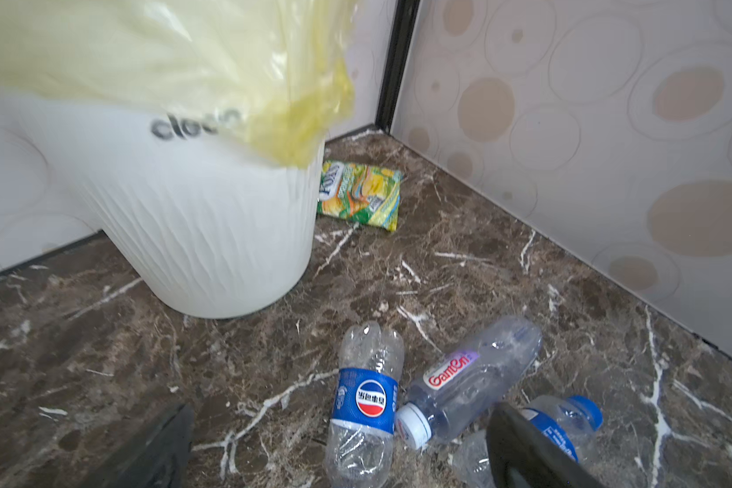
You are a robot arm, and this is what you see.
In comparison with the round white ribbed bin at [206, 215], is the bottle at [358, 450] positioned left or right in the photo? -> right
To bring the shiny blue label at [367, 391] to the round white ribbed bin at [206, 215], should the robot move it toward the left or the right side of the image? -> left
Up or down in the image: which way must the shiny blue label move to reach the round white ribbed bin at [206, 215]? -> up
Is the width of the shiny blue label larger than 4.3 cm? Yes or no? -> yes
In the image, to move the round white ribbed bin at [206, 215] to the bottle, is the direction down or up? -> down
